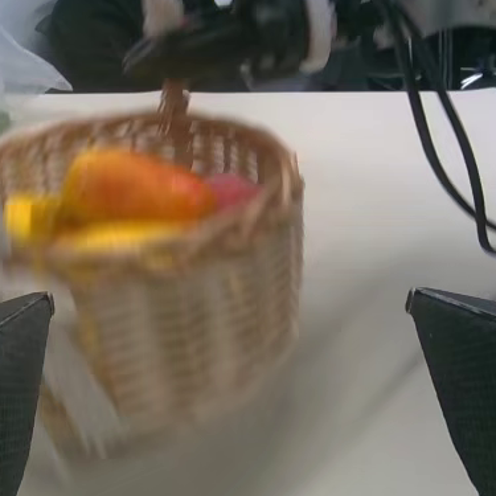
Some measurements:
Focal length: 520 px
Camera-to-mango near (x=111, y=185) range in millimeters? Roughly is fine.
294

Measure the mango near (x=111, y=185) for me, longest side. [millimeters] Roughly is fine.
86

